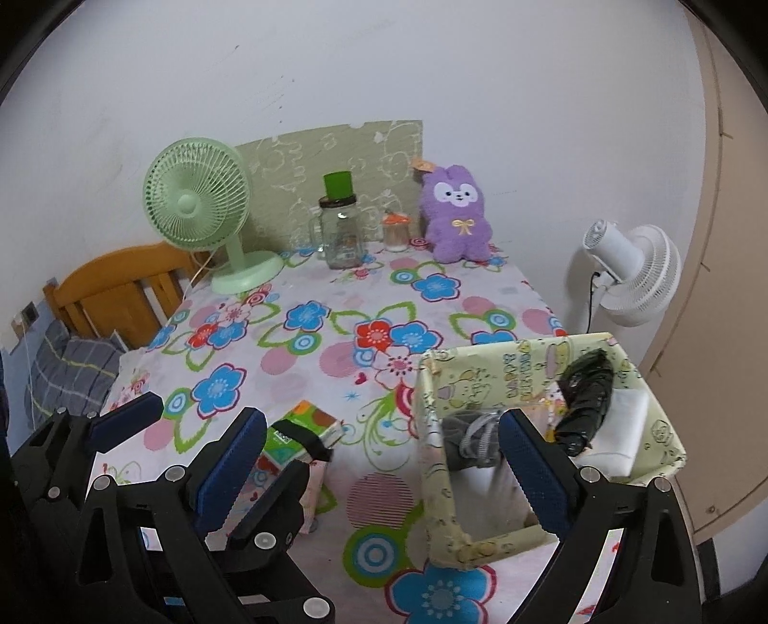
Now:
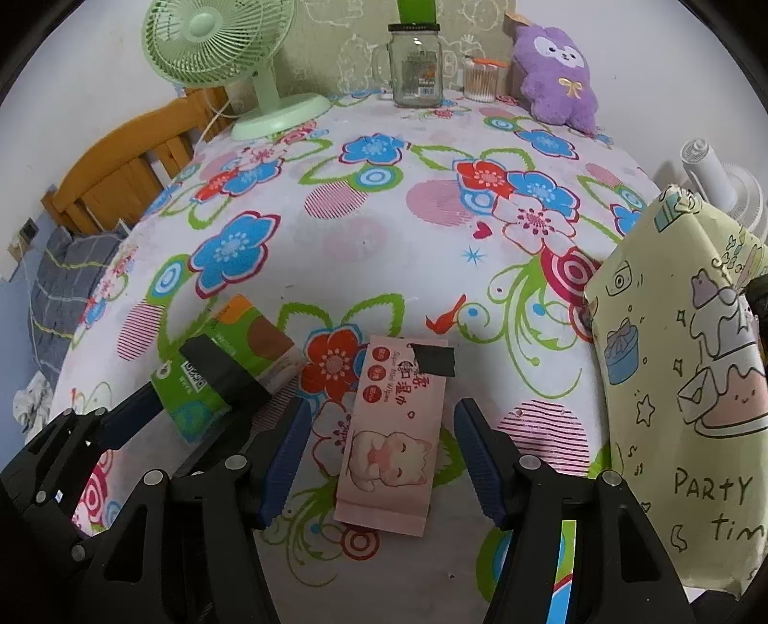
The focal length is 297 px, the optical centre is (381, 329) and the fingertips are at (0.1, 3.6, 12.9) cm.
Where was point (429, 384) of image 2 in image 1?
[316, 465]
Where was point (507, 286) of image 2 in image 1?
[369, 412]
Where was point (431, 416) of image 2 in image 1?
[317, 479]
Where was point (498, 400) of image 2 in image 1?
[355, 473]
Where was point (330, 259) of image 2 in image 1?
[274, 400]
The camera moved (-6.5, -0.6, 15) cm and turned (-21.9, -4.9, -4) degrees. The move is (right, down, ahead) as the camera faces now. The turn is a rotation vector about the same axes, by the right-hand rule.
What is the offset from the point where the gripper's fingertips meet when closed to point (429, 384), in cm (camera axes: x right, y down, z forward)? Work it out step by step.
In image 1: (316, 465)
Lens distortion: too large to triangulate
Depth ~ 13.2 cm
Right of the camera = (x - centre x) * depth / focal length = (429 - 381) * 13.2 / 297 = 2.1 cm
Down from the camera = (y - centre y) * depth / focal length = (384 - 329) * 13.2 / 297 = 2.4 cm
Offset = (right, down, depth) - fingertips = (2.1, 2.4, 13.2) - (0.1, 3.6, 12.9) = (2.0, -1.2, 0.3) cm
Between the fingers? maybe
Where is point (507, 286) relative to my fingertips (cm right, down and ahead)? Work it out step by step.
In image 1: (369, 412)
Lens distortion: too large to triangulate
Depth ~ 16.7 cm
Right of the camera ~ 7.6 cm
Down from the camera ~ -2.6 cm
Offset = (right, down, depth) - fingertips = (7.6, -2.6, 16.7) - (0.1, 3.6, 12.9) = (7.5, -6.2, 3.8) cm
Between the fingers? no
